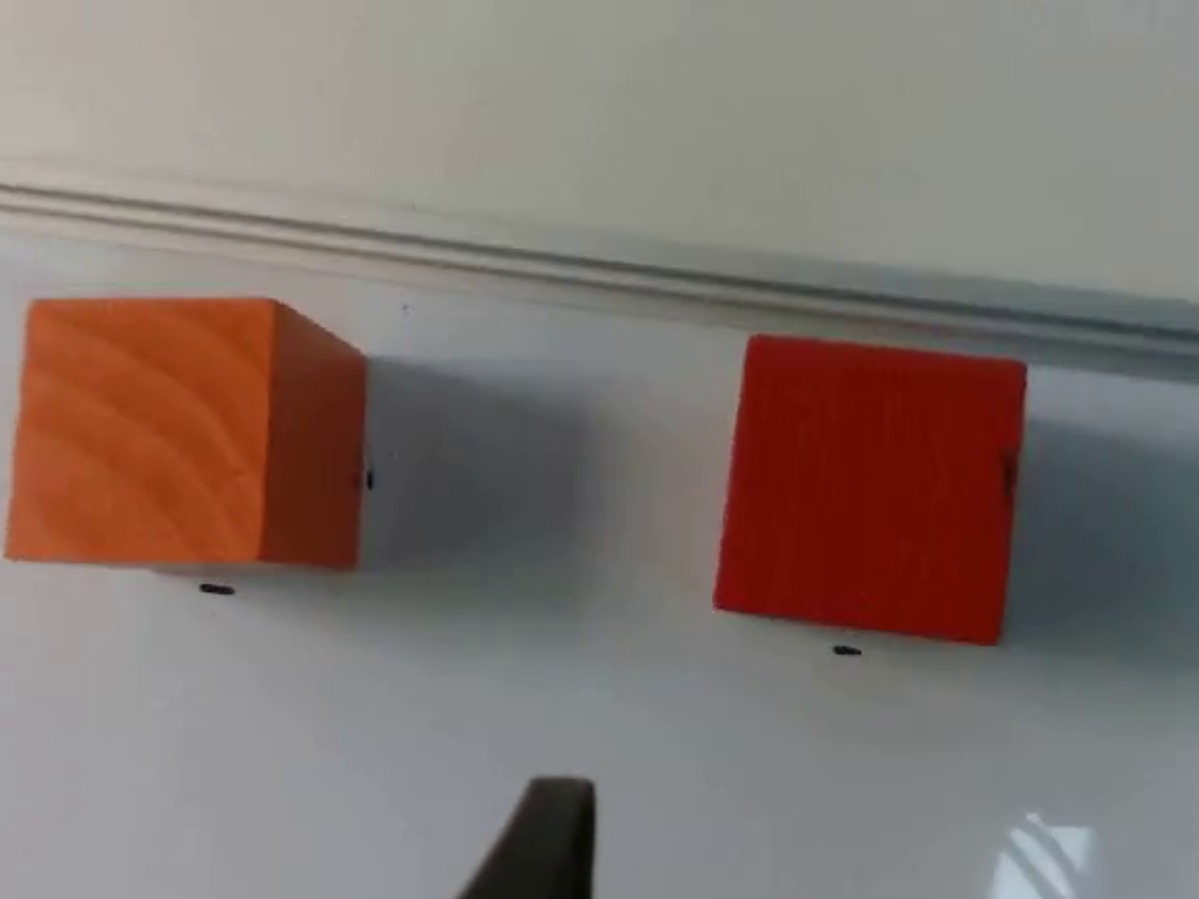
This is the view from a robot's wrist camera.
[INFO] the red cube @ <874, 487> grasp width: 0.045 meters
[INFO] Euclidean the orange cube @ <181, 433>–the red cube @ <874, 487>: 0.118 meters
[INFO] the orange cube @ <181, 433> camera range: 0.219 meters
